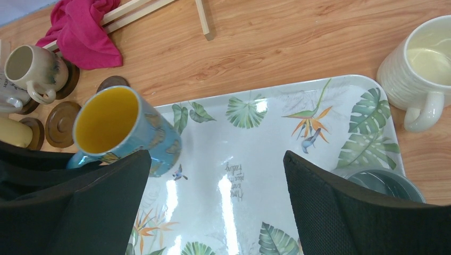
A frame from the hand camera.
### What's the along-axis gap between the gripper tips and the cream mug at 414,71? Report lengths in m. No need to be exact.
about 0.13 m

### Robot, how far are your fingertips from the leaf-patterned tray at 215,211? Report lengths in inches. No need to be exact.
about 10 in

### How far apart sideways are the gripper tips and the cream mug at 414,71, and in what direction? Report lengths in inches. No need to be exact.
right 9 in

